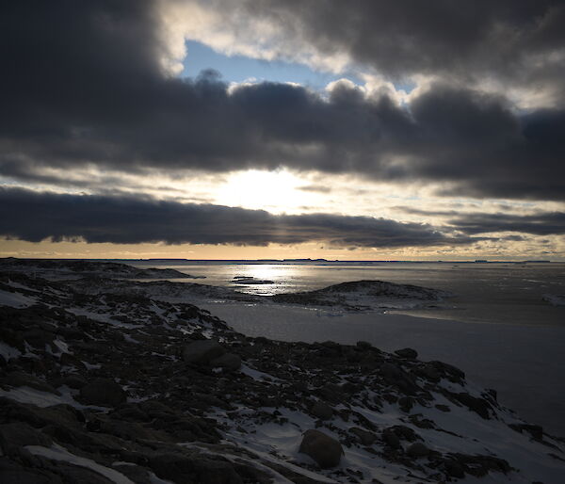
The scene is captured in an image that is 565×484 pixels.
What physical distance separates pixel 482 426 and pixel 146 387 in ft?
31.4

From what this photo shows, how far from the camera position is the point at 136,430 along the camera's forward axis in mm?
5617

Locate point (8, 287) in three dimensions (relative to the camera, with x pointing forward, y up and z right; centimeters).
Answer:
(1371, -175, -1048)

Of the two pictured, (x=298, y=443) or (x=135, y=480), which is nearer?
(x=135, y=480)

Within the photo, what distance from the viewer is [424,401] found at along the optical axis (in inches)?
437

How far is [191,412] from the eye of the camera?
7441 millimetres

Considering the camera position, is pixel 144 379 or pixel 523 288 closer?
pixel 144 379

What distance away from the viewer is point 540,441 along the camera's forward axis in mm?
10305

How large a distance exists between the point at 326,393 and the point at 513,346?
53.0 ft

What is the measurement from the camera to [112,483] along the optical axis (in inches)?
143

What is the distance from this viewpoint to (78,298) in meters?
17.6

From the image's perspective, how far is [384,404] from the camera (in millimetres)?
10539

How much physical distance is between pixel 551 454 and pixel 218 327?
13987mm

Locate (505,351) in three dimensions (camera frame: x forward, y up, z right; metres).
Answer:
(19.45, -5.96, 12.10)

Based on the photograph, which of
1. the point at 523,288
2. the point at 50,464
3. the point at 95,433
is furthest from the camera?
the point at 523,288

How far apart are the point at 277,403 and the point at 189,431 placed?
2.89 metres

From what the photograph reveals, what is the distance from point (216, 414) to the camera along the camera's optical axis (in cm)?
759

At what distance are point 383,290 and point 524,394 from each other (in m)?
38.4

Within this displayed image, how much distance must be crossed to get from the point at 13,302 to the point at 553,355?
24734 millimetres

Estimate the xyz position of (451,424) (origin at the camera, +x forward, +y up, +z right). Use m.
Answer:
(10.20, -5.19, 4.82)

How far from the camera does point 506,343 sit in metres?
21.2

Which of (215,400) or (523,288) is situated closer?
(215,400)

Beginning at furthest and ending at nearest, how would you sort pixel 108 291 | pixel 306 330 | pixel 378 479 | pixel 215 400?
pixel 108 291 → pixel 306 330 → pixel 215 400 → pixel 378 479
